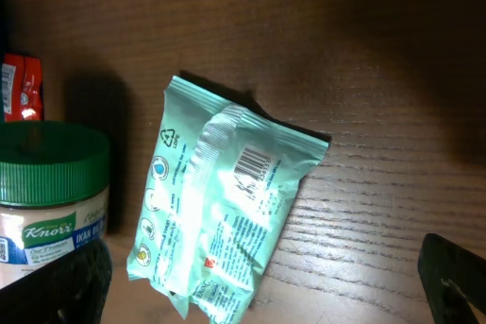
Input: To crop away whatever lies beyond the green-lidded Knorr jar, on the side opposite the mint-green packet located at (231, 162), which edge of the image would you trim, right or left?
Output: left
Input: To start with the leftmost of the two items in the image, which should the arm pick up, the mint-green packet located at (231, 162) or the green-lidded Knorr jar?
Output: the green-lidded Knorr jar
